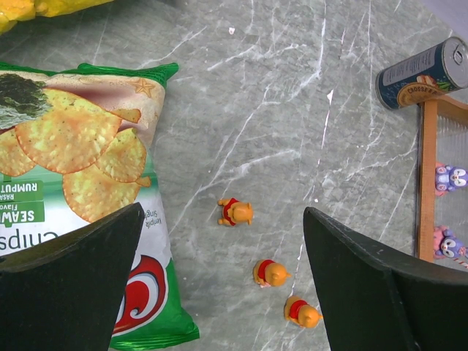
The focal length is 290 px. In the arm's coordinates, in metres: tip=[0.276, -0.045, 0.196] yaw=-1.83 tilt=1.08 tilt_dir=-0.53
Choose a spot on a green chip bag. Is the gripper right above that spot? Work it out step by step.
Green chip bag: pixel (78, 127)
Where the gripper would land: (166, 212)
Gap right in the image ≈ -0.074 m
Gap up in the image ≈ 0.062 m
Image right, in the arm's axes = (cos(yaw), sin(yaw)) = (cos(-1.83), sin(-1.83)) = (-0.256, -0.967)
Image up, in the arm's axes = (-sin(yaw), cos(yaw)) = (0.967, -0.256)
Move = gap right · image right + gap up · image up = -0.074 · (-0.256, -0.967) + 0.062 · (0.967, -0.256) = (0.079, 0.056) m
Goal = tip + move = (0.276, -0.045) + (0.079, 0.056) = (0.355, 0.011) m
Distance to move = √(0.079² + 0.056²) = 0.097 m
Lined up (within 0.02 m)? 0.097 ≥ 0.02, so no
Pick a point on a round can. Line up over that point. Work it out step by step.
Round can: pixel (436, 72)
Where the gripper would land: (166, 212)
Gap right in the image ≈ 0.354 m
Gap up in the image ≈ 0.196 m
Image right, in the arm's axes = (cos(yaw), sin(yaw)) = (cos(-1.83), sin(-1.83)) = (-0.256, -0.967)
Image up, in the arm's axes = (-sin(yaw), cos(yaw)) = (0.967, -0.256)
Move = gap right · image right + gap up · image up = 0.354 · (-0.256, -0.967) + 0.196 · (0.967, -0.256) = (0.099, -0.392) m
Goal = tip + move = (0.276, -0.045) + (0.099, -0.392) = (0.375, -0.437) m
Distance to move = √(0.099² + (-0.392)²) = 0.404 m
Lined up before moving (within 0.02 m)? 0.404 ≥ 0.02, so no
